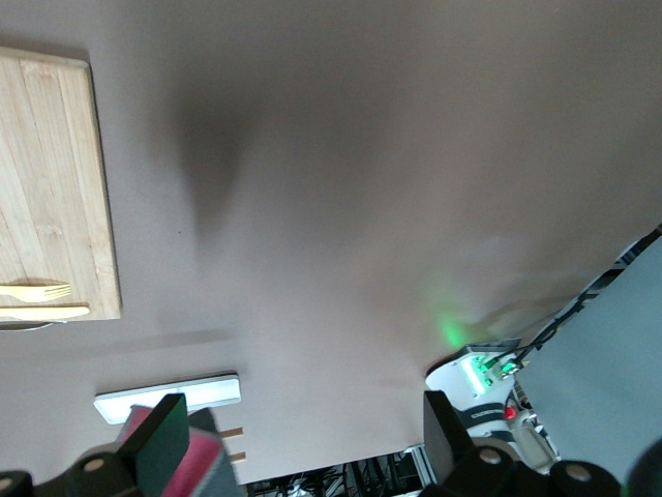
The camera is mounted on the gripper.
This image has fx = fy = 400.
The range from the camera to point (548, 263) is 27 in.
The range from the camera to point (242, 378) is 29 in.
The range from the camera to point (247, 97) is 14 in.
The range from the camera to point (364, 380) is 34 in.
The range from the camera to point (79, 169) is 14 in.
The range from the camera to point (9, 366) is 22 in.
